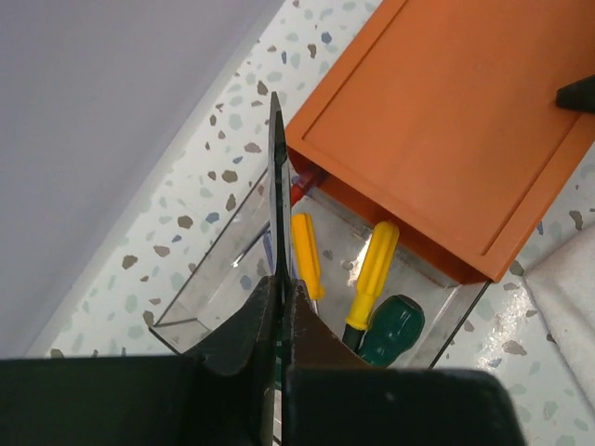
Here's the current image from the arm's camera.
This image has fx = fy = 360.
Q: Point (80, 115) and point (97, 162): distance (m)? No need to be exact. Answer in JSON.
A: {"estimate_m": 0.06}
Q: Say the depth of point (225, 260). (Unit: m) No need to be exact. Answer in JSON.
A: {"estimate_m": 0.38}
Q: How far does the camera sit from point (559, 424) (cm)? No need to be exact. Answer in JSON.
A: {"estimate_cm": 31}
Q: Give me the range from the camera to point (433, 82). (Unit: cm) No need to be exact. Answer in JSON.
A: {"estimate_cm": 24}
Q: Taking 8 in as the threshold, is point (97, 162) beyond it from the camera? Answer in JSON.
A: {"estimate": true}
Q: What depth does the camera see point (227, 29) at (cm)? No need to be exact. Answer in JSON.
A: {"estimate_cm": 43}
